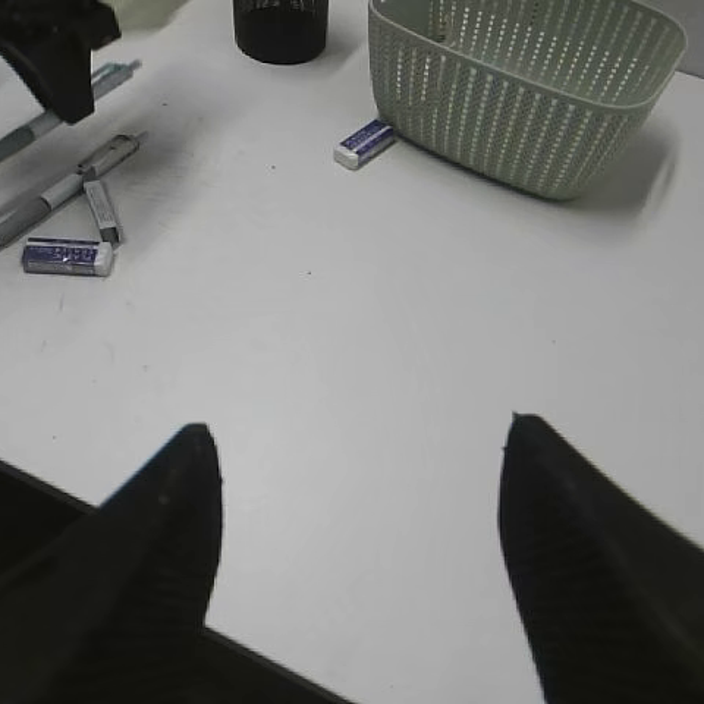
Relative to the gripper, how far over to the left or right is the pens at (57, 195)? Reply in plain English. Answer: The sideways correction needed to align the end effector with the pens at (57, 195) is 19.0 cm to the left.
How far ahead, along the approach direction, is the basket at (525, 90) from the gripper fingers? Reply in plain English. Answer: Only counting the approach direction, the basket at (525, 90) is forward of the fingertip plane by 36.6 cm.
Vertically, in the tool's frame, how far is it from the tool tip's line to the basket at (525, 90)? Reply in plain English. Answer: The up/down offset of the basket at (525, 90) from the tool axis, in the gripper's own frame, is 2.0 cm up.
Looking at the image, how far left or right of the fingertips is the basket at (525, 90)? Reply in plain English. Answer: The arm's lateral step to align the jaws with the basket at (525, 90) is 10.6 cm to the right.
